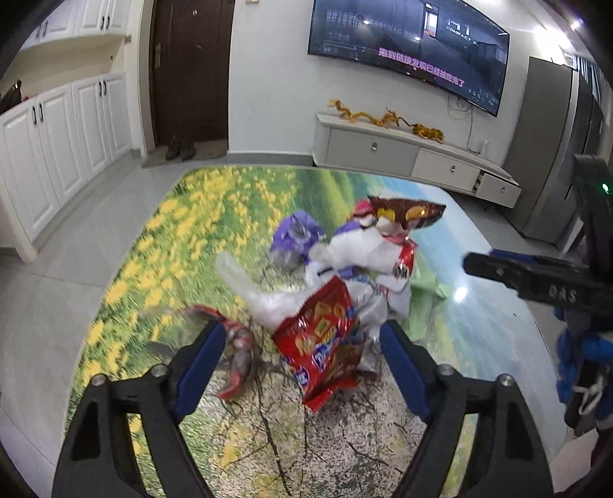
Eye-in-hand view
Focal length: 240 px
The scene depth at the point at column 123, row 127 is 146cm.
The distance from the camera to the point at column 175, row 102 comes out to 163cm.
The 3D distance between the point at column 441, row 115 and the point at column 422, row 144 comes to 46cm.
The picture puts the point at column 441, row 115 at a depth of 130cm.
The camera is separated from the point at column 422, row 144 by 122cm.
